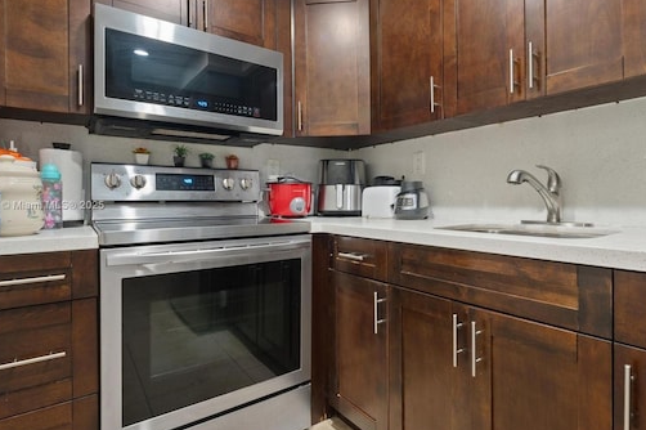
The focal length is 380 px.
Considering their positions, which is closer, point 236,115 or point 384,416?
point 384,416

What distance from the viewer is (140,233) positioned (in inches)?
51.8

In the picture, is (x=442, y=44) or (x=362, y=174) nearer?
(x=442, y=44)

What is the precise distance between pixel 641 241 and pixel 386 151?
151 centimetres

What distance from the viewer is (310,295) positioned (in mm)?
1698

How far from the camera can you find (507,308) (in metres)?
1.01

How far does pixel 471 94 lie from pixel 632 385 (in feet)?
3.54

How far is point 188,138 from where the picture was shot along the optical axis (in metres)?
1.95

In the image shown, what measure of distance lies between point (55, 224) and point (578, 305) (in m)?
1.76

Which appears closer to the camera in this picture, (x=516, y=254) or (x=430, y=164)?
(x=516, y=254)

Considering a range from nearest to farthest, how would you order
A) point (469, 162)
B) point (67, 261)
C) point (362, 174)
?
point (67, 261) < point (469, 162) < point (362, 174)

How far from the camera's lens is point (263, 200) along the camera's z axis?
2.21m

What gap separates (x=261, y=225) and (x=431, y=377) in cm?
84

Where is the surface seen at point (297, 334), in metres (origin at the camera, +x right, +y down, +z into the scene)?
(-0.10, 0.51, 1.68)

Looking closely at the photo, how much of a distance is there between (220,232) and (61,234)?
0.48 m

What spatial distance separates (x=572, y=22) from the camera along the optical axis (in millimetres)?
1144

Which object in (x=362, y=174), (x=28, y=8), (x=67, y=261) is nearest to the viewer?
(x=67, y=261)

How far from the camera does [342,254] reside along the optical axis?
164 centimetres

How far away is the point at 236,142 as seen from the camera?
2079mm

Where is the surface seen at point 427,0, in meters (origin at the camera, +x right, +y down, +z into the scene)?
(0.46, -0.93, 1.61)

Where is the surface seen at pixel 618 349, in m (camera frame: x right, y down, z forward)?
(0.64, 0.29, 0.79)

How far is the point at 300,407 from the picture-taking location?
5.54 feet

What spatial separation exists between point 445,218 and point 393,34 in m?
0.94
